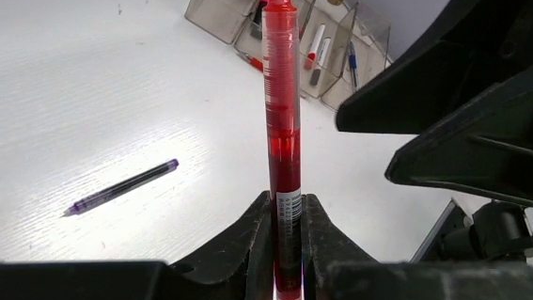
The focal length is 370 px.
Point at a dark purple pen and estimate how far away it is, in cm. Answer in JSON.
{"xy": [116, 191], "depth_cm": 36.2}
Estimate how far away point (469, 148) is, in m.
0.145
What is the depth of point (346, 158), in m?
0.565
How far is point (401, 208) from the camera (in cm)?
58.3
